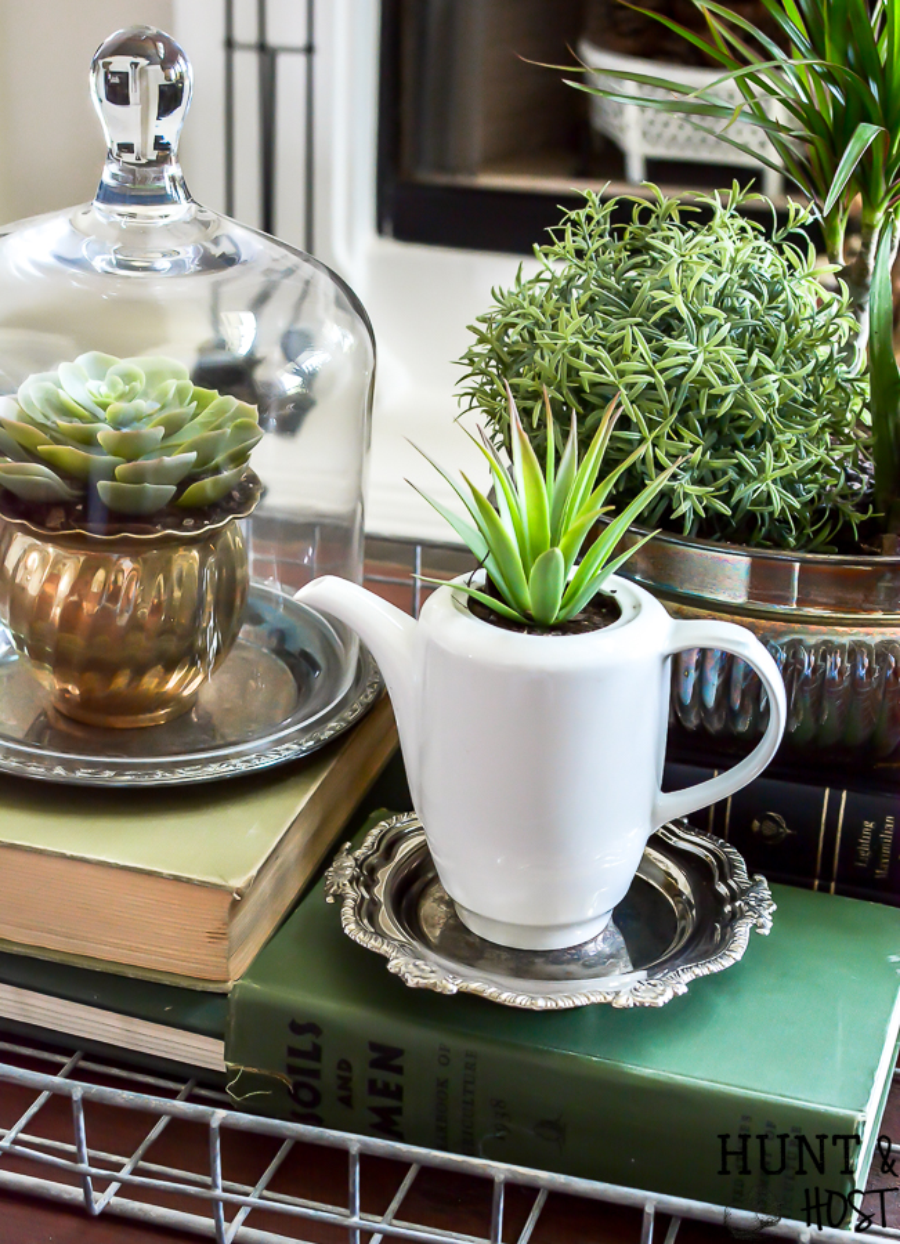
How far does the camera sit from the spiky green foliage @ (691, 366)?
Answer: 78.7 cm
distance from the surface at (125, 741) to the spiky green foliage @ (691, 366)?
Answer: 29.1 cm
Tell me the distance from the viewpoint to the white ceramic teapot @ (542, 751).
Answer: 70.8 cm
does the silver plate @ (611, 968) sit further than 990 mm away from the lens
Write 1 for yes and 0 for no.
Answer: 0
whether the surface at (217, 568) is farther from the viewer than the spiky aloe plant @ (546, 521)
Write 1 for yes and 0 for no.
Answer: 1
